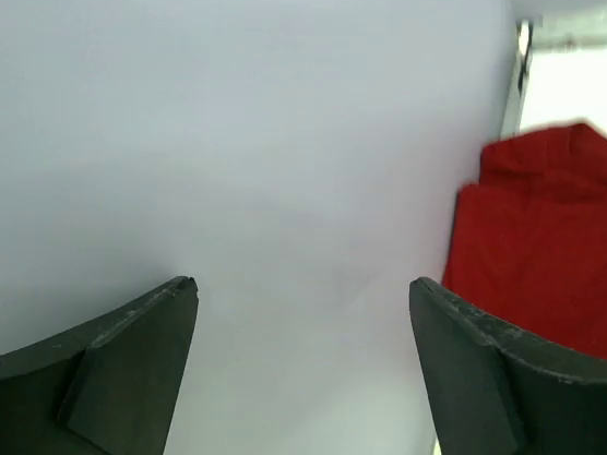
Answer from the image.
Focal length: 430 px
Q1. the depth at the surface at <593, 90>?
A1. 39 cm.

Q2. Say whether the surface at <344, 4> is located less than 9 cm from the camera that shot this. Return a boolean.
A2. False

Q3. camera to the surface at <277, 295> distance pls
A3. 21 cm.

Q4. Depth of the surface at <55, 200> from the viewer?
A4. 12 cm.

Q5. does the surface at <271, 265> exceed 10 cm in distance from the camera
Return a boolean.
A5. True

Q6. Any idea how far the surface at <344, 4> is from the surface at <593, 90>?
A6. 31 cm.

